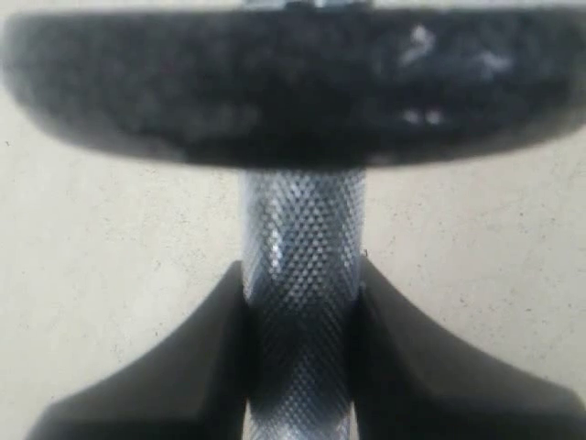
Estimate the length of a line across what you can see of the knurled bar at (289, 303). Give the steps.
Real size: about 2.3 cm
Edge pixels: (246, 303), (354, 305)
Size in pixels = sqrt((354 - 246)^2 + (305 - 303)^2) = 108 px
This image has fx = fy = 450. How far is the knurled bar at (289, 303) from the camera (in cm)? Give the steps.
Depth = focal length * real size / size in pixels = 450 * 2.3 / 108 = 9.6 cm
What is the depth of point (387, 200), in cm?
21.2
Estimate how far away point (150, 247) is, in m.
0.263
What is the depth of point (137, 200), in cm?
27.7
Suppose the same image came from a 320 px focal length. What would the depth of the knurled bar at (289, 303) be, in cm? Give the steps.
Depth = focal length * real size / size in pixels = 320 * 2.3 / 108 = 6.8 cm
